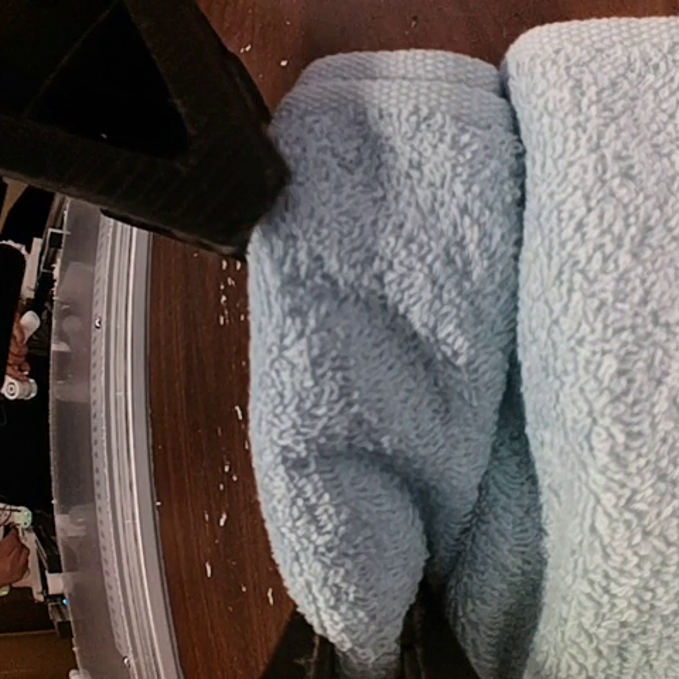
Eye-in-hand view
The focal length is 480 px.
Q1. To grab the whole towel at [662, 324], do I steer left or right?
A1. right

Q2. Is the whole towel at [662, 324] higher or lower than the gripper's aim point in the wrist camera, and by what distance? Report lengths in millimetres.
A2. up 65 millimetres

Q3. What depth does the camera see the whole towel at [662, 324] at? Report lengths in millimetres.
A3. 59 millimetres

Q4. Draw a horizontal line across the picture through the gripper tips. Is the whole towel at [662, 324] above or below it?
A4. above

